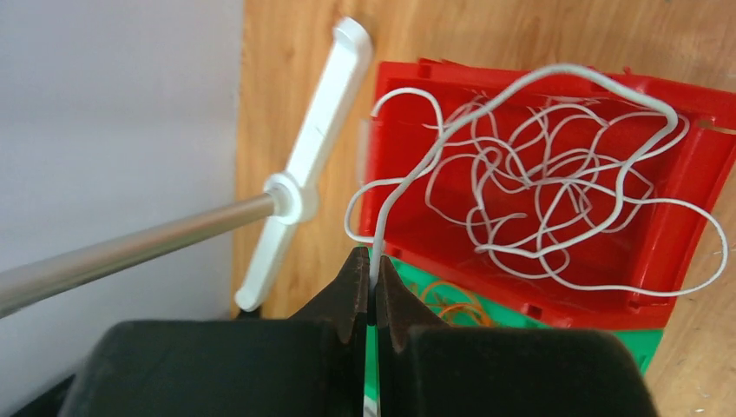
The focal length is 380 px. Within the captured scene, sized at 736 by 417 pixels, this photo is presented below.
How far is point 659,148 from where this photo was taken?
0.600 feet

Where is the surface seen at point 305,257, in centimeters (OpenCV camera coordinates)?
(-8.0, 5.2, 43.1)

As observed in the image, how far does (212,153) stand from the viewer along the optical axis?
0.455 metres

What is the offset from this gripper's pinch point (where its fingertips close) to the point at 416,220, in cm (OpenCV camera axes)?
(3.2, -1.3, 13.0)

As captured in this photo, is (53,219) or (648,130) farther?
(53,219)

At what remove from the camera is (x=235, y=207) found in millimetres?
338

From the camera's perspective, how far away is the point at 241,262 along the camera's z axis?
0.521m

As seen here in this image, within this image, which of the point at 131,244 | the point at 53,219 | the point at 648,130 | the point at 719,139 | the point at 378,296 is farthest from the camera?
the point at 53,219

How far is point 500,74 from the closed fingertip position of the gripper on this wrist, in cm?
11.2

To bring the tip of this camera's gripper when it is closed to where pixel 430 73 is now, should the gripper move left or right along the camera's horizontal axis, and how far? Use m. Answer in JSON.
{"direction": "right", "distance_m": 0.031}

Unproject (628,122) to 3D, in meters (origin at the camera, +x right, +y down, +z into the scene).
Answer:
(0.145, -0.051, 0.212)

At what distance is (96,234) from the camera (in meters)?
0.388

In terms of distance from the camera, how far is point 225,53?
420 mm

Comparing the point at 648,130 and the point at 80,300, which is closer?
the point at 648,130

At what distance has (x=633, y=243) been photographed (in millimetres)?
198

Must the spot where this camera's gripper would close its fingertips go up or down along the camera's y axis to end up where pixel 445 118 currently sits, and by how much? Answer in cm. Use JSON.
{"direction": "up", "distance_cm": 8.4}

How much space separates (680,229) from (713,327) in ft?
0.255

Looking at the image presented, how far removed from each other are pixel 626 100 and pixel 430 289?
14.1 cm

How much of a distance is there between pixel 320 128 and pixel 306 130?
0.74 inches

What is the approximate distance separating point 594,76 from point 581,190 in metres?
0.095

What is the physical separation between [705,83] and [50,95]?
18.52 inches

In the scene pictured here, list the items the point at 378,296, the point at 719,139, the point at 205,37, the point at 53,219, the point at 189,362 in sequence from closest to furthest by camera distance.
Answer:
the point at 189,362, the point at 378,296, the point at 719,139, the point at 53,219, the point at 205,37

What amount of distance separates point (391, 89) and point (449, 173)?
87 mm

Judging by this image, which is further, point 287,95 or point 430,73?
point 287,95

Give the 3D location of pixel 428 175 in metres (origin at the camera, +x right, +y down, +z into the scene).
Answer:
(0.040, -0.028, 0.278)

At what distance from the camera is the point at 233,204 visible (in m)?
0.339

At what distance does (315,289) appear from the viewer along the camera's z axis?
43.0 cm
